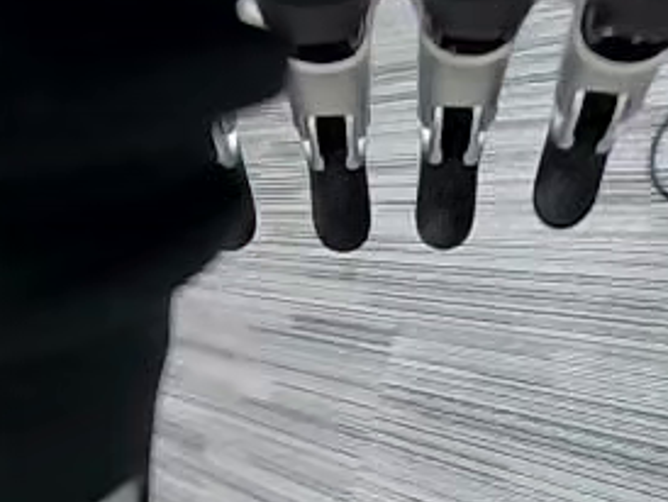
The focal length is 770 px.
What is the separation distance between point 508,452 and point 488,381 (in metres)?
0.079

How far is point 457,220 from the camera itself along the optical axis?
8.10 inches

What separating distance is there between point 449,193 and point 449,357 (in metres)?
0.666

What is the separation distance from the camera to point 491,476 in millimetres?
753

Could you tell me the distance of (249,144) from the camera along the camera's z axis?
121.5 cm

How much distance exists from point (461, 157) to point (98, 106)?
14.0cm

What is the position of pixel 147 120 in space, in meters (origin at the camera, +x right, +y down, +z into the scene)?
(-0.012, -0.008, 0.050)

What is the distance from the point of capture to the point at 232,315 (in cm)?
111.1

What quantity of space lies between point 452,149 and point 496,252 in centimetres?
68.8

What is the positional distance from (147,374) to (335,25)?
0.217 feet

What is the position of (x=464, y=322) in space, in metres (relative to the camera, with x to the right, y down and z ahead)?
(0.144, 0.080, 0.843)

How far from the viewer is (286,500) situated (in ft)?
3.012

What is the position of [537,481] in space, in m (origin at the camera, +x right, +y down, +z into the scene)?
(0.198, 0.222, 0.720)

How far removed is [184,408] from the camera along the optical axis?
43.95 inches

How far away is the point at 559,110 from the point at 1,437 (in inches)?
5.07

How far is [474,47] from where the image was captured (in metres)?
0.128

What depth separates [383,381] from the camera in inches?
34.82

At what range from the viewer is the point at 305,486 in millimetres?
905
